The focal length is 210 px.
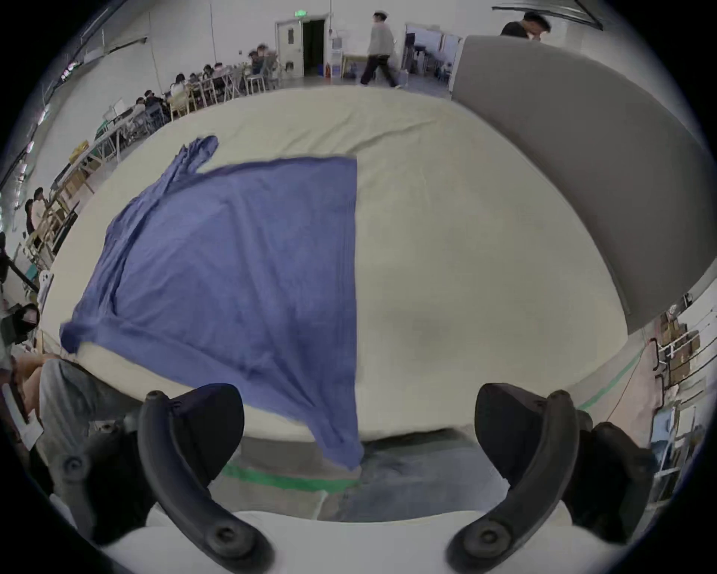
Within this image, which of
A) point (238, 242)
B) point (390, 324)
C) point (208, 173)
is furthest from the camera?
point (208, 173)

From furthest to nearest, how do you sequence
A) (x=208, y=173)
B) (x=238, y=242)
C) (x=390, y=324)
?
(x=208, y=173)
(x=238, y=242)
(x=390, y=324)

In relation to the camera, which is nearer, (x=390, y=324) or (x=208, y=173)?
(x=390, y=324)

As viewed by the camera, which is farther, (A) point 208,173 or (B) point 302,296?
(A) point 208,173

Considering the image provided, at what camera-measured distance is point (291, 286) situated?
235mm

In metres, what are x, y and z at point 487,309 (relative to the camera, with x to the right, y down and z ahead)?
(0.167, 0.028, 0.241)

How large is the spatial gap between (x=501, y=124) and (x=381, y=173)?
0.78 metres

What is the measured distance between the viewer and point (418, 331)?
0.697 ft

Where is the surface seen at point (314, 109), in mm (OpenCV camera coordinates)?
(-145, -593, 536)

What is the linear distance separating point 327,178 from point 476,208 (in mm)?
255

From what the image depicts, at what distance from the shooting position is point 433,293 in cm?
23.2

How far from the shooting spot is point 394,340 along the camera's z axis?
207mm

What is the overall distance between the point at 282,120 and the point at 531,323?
765 mm

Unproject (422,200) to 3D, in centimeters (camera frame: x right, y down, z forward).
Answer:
(10.0, -13.6, 30.6)

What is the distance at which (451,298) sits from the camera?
23.0cm

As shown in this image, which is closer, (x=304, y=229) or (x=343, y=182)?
(x=304, y=229)

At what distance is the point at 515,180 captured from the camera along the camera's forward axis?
0.40 meters

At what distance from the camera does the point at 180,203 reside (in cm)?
28.8

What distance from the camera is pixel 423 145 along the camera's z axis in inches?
16.31

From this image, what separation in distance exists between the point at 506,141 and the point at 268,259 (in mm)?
944

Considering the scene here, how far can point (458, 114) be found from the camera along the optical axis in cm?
66.6

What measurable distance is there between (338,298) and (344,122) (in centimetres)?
51.6

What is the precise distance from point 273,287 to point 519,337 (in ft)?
1.08
